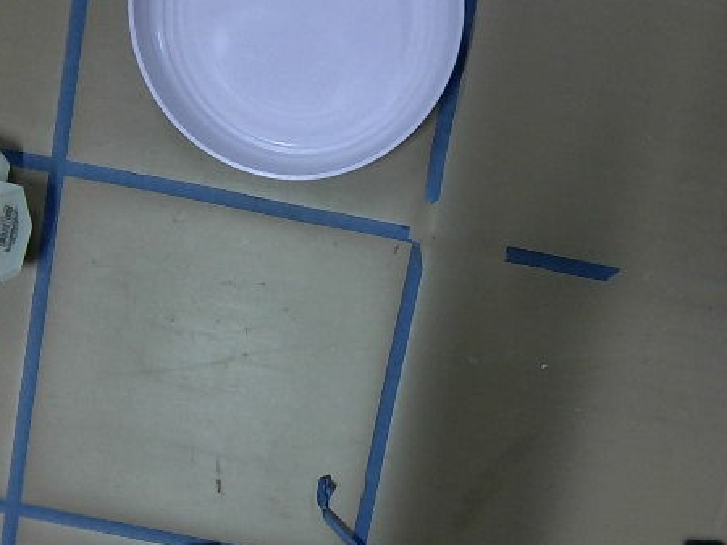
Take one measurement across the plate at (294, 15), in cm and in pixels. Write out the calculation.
Physical size ≈ 19.8 cm
Edges: (131, 34), (461, 34)
Size in pixels = 461 − 131 = 330 px
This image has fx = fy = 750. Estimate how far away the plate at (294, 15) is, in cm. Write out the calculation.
Depth = focal length × physical size / size in pixels = 750 × 19.8 / 330 = 45.0 cm
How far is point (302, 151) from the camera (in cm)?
46.9
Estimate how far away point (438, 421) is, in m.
0.504
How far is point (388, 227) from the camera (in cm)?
48.6
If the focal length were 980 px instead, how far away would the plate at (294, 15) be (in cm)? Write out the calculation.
Depth = focal length × physical size / size in pixels = 980 × 19.8 / 330 = 58.8 cm
